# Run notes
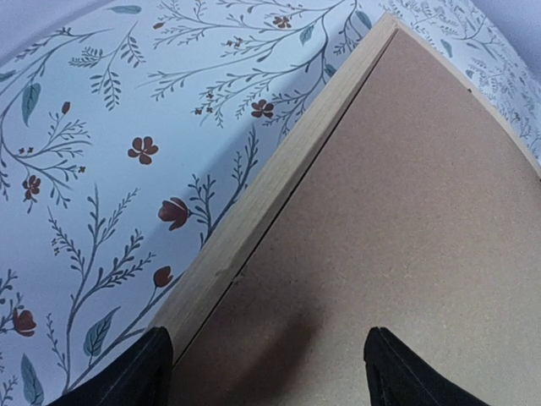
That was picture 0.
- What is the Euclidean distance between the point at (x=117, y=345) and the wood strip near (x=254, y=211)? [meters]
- The segment joining the point at (x=117, y=345) and the wood strip near (x=254, y=211) has a length of 0.095 meters.
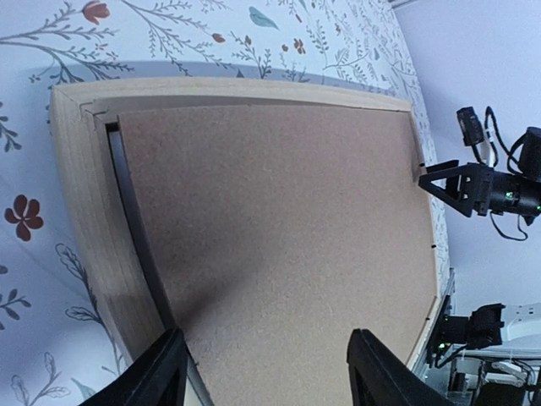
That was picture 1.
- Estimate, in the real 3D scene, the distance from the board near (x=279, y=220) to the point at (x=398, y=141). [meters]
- The actual distance between the board near (x=279, y=220) and the point at (x=398, y=141) is close to 0.247 meters.
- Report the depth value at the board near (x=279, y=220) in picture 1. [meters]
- The camera is separated from the board near (x=279, y=220) in picture 1 by 0.159 meters.
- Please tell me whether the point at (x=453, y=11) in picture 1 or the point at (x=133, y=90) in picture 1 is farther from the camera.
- Of the pair the point at (x=453, y=11) in picture 1 and the point at (x=133, y=90) in picture 1, the one farther out is the point at (x=453, y=11) in picture 1.
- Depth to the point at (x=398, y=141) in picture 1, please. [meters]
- The distance from the camera to the point at (x=398, y=141) in picture 1 is 0.330 meters.
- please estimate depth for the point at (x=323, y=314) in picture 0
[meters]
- The camera is separated from the point at (x=323, y=314) in picture 0 by 0.124 meters.
